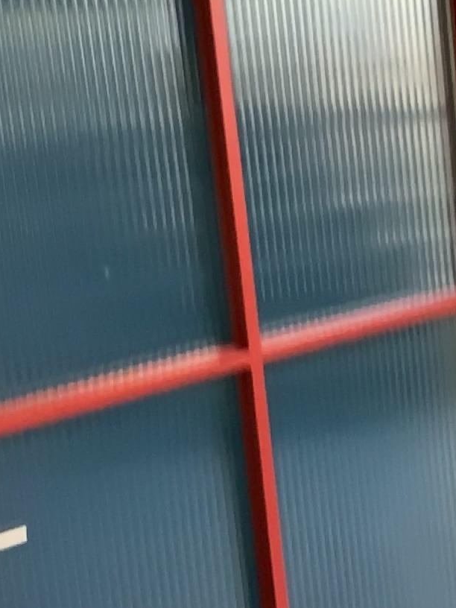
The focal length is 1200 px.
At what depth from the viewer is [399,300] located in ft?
5.38

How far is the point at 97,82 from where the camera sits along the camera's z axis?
142 cm

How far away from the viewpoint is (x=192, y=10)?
1.42m

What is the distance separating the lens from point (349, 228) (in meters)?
1.64

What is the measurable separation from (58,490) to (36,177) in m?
0.37

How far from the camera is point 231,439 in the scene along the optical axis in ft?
5.14

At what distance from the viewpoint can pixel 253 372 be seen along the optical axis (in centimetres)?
152

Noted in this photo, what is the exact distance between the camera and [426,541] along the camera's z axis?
5.70 feet

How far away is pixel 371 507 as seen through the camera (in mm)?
1671

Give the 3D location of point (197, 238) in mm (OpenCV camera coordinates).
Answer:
(-37, -80, 1496)

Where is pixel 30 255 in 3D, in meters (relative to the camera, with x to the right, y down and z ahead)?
(-0.23, -0.06, 1.42)

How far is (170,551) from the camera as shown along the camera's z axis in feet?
5.10

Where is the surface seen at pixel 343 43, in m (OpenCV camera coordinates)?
(0.15, -0.35, 1.58)
